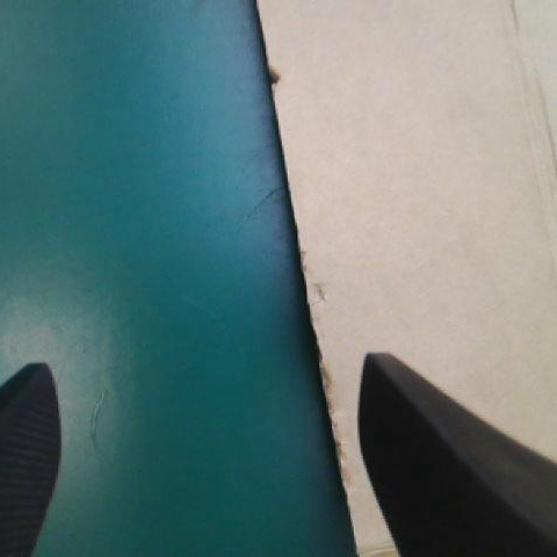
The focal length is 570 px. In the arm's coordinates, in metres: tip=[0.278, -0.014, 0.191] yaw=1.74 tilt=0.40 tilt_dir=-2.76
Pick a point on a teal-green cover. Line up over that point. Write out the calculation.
Teal-green cover: at (69, 174)
Spot straight below the gripper: (230, 332)
Offset right in the image ≈ -0.068 m
Offset up in the image ≈ 0.069 m
Image right, in the arm's axes = (cos(yaw), sin(yaw)) = (cos(1.74), sin(1.74)) = (-0.168, 0.986)
Image up, in the arm's axes = (-sin(yaw), cos(yaw)) = (-0.986, -0.168)
Move = offset right * image right + offset up * image up = -0.068 * (-0.168, 0.986) + 0.069 * (-0.986, -0.168) = (-0.057, -0.079) m
Goal = tip + move = (0.278, -0.014) + (-0.057, -0.079) = (0.221, -0.093) m
Distance to move = sqrt((-0.057)^2 + (-0.079)^2) = 0.097 m
Lined up already (within 0.02 m)? 0.097 >= 0.02, so no
